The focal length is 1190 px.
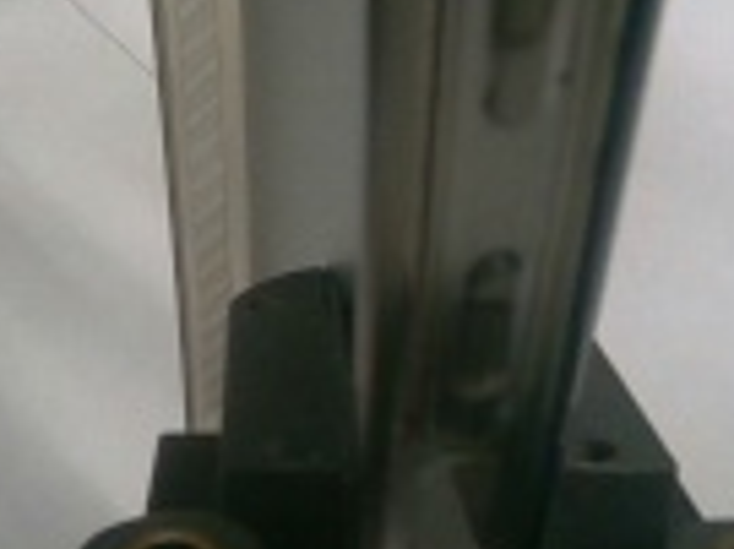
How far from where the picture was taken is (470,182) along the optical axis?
0.06 meters

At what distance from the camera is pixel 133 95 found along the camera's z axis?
0.29 meters

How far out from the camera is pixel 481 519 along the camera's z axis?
0.07 metres

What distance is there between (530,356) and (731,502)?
0.559ft

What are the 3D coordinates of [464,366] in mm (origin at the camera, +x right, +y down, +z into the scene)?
(5, 5, 65)

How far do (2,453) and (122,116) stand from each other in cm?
9.1

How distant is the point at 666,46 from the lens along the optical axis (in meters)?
0.29

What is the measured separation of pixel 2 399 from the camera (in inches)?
9.34

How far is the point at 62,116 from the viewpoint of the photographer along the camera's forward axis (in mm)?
283

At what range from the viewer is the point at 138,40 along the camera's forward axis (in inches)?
11.72

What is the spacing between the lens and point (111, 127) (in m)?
0.28

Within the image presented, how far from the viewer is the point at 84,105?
0.28 metres

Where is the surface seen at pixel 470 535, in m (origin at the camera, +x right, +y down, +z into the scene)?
(0.006, 0.016, 0.072)

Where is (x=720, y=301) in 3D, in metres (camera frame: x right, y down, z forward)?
(0.072, 0.006, 0.247)
